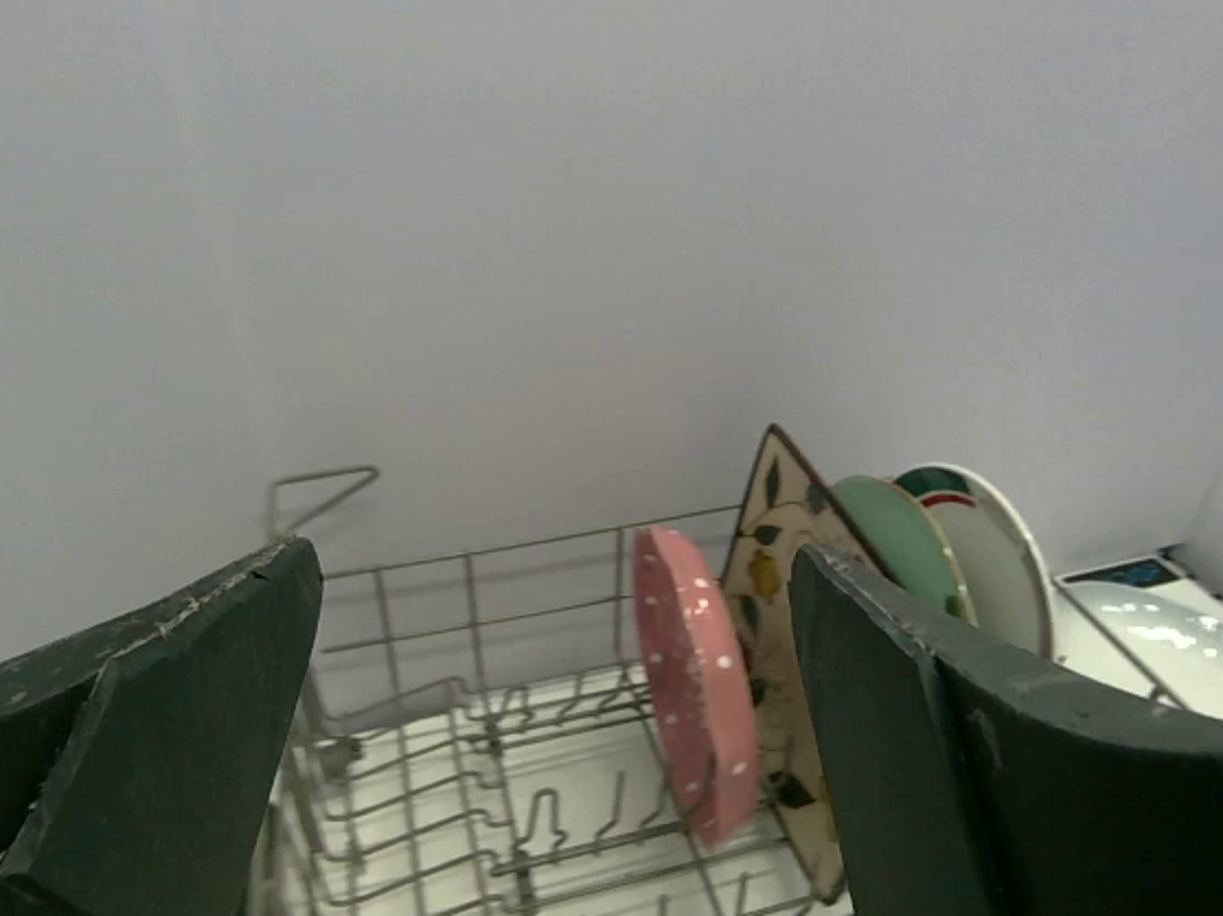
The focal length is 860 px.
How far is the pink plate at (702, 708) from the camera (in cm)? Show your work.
Physical size ≈ 16.6 cm
Opposite edges: (667, 531), (728, 836)
Apparent size = sqrt((728 - 667)^2 + (836 - 531)^2) = 311 px
Depth = focal length * physical size / apparent size = 860 * 16.6 / 311 = 45.9 cm
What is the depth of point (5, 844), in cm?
7.0
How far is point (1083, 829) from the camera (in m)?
0.061
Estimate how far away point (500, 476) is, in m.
0.574
